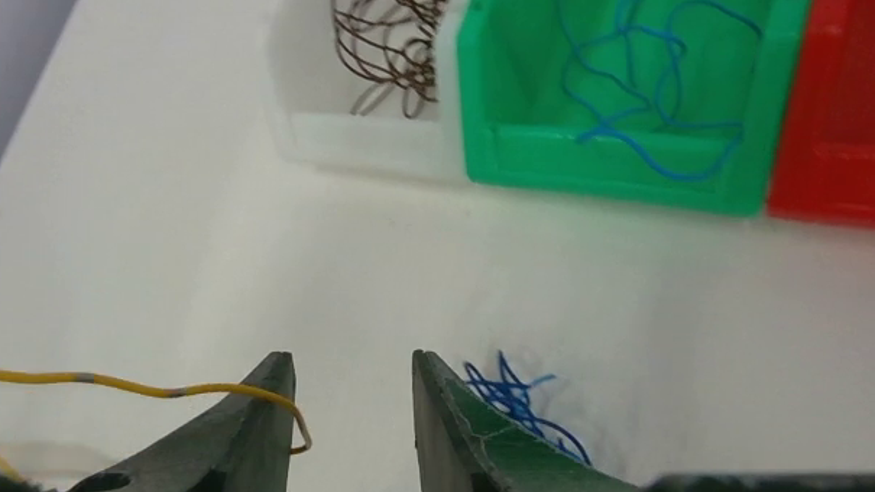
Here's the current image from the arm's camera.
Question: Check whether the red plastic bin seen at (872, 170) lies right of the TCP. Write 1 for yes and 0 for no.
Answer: 1

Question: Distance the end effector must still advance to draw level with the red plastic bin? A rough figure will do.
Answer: 77 mm

